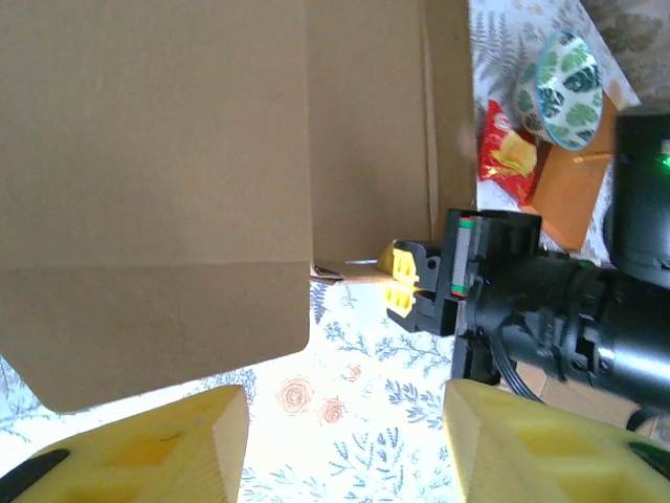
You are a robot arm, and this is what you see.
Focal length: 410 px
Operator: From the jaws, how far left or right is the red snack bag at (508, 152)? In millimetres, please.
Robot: Right by 177 millimetres
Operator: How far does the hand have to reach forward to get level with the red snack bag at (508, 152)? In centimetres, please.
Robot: Roughly 36.6 centimetres
